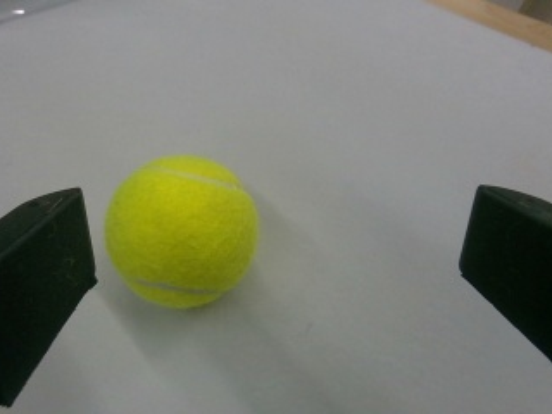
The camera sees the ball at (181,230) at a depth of 134 mm.
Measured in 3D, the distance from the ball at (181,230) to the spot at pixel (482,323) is 147 mm.
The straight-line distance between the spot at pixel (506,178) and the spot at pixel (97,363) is 248 mm.
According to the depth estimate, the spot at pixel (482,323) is 183 mm from the camera.
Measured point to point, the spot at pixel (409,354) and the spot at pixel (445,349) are 17 mm apart.
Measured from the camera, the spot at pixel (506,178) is 238 mm away.
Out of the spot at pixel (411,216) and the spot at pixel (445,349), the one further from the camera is the spot at pixel (411,216).
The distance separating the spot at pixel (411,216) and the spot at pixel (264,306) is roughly 99 mm.
